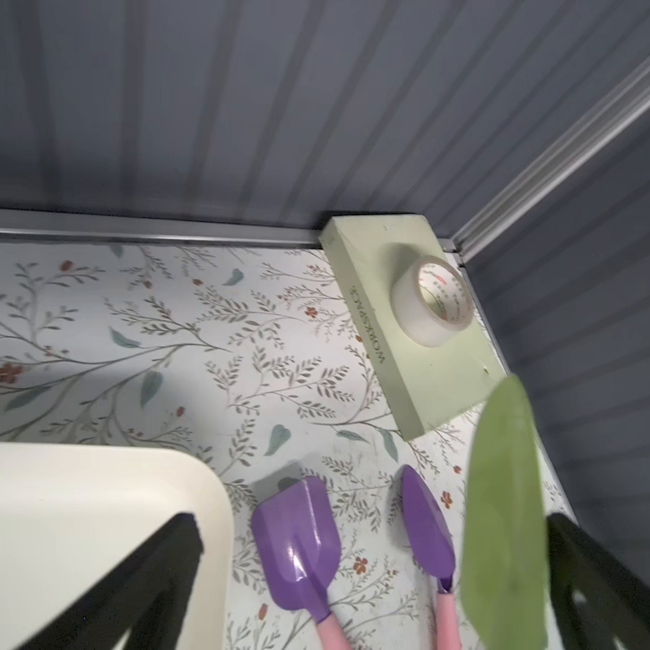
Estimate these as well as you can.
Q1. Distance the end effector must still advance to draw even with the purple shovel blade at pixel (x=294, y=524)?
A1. 0.14 m.

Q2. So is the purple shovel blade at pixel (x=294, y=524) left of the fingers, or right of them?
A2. Left.

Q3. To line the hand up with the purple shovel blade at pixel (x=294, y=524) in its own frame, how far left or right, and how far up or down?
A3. 0.06 m to the left and 0.19 m down.

